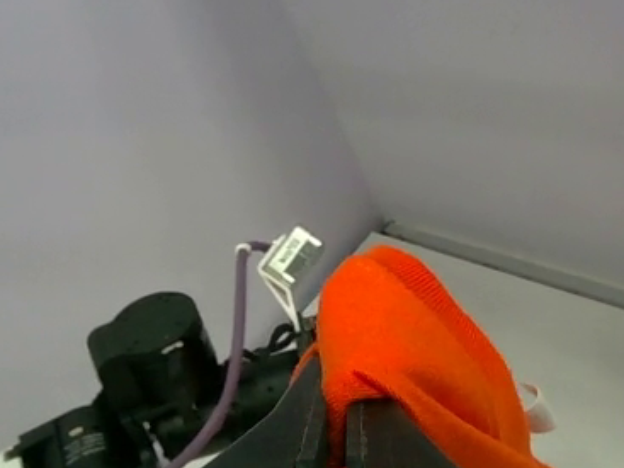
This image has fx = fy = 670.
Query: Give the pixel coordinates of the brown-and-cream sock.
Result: I can't answer that: there isn't a brown-and-cream sock in the photo.
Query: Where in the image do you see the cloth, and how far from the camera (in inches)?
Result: column 412, row 358, 4.9 in
